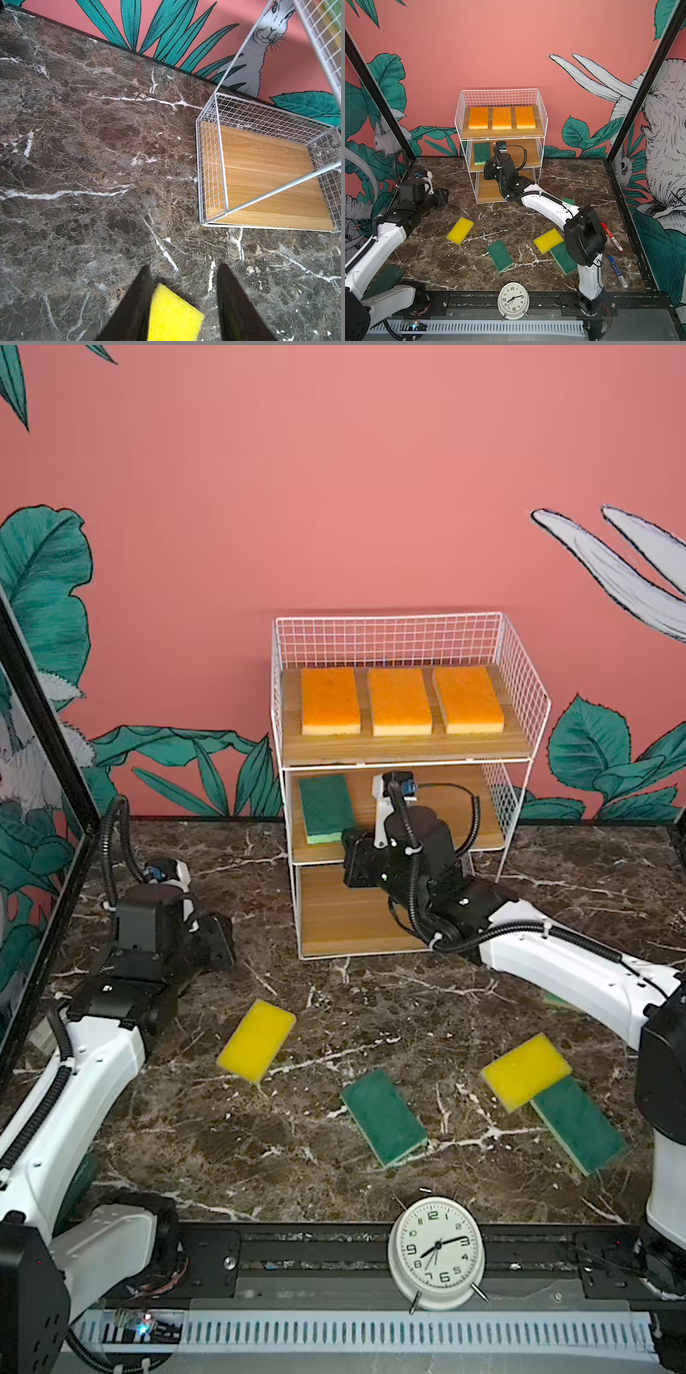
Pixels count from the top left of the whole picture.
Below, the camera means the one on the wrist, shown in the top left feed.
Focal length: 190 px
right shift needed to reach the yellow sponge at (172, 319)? nope
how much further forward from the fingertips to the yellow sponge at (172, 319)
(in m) 0.068 metres
